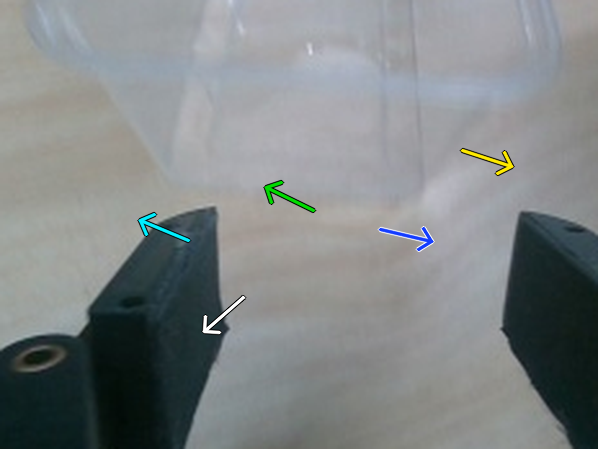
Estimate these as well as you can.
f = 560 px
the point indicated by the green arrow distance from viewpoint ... 178 millimetres
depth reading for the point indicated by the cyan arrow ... 170 millimetres
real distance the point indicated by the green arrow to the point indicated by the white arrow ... 89 millimetres
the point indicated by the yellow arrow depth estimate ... 185 millimetres
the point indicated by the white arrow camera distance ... 94 millimetres
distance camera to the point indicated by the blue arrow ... 169 millimetres
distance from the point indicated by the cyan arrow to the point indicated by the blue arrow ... 88 millimetres
